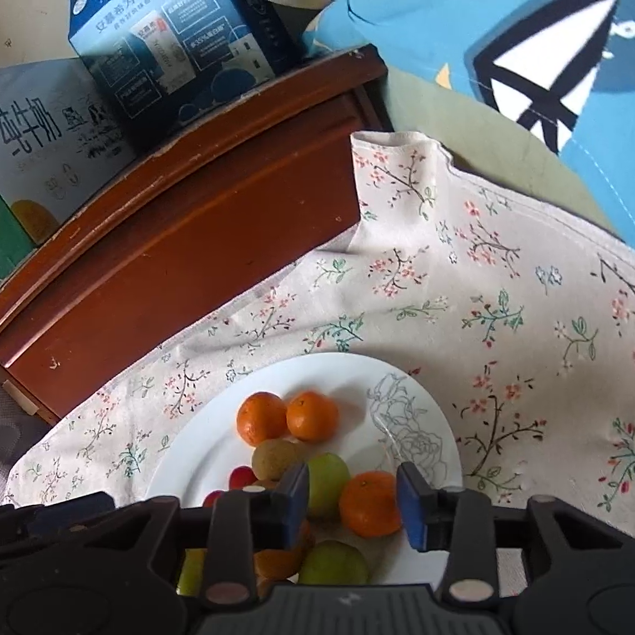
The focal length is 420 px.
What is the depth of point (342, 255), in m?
0.335
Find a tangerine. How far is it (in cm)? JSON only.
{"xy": [371, 502], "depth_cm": 17.4}
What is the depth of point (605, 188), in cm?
11.8
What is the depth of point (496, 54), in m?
0.129
